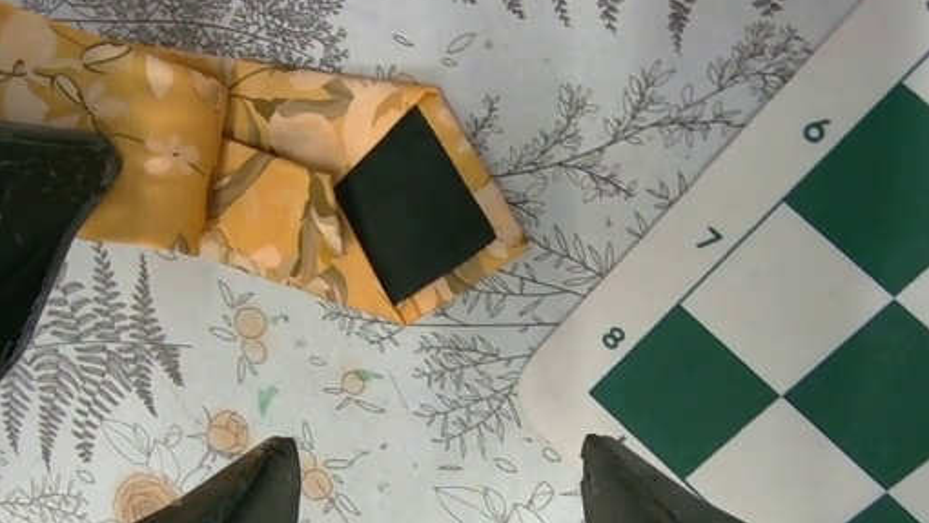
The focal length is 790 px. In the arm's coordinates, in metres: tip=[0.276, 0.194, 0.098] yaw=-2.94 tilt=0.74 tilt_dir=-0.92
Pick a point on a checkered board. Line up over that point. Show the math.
Checkered board: at (888, 341)
Spot straight below the gripper: (559, 354)
Gap right in the image ≈ 0.086 m
Gap up in the image ≈ 0.009 m
Image right, in the arm's axes = (cos(yaw), sin(yaw)) = (cos(-2.94), sin(-2.94)) = (-0.980, -0.200)
Image up, in the arm's axes = (-sin(yaw), cos(yaw)) = (0.200, -0.980)
Move = gap right × image right + gap up × image up = 0.086 × (-0.980, -0.200) + 0.009 × (0.200, -0.980) = (-0.082, -0.026) m
New position = tip + move = (0.276, 0.194) + (-0.082, -0.026) = (0.194, 0.168) m
Length of the move = √((-0.082)² + (-0.026)²) = 0.086 m
Already lined up (within 0.02 m)? 0.086 ≥ 0.02, so no
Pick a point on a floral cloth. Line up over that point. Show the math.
Floral cloth: at (239, 148)
Spot straight below the gripper: (559, 354)
Gap right in the image ≈ -0.101 m
Gap up in the image ≈ 0.061 m
Image right, in the arm's axes = (cos(yaw), sin(yaw)) = (cos(-2.94), sin(-2.94)) = (-0.980, -0.200)
Image up, in the arm's axes = (-sin(yaw), cos(yaw)) = (0.200, -0.980)
Move = gap right × image right + gap up × image up = -0.101 × (-0.980, -0.200) + 0.061 × (0.200, -0.980) = (0.111, -0.040) m
New position = tip + move = (0.276, 0.194) + (0.111, -0.040) = (0.387, 0.154) m
Length of the move = √(0.111² + (-0.040)²) = 0.118 m
Already lined up (within 0.02 m)? 0.118 ≥ 0.02, so no
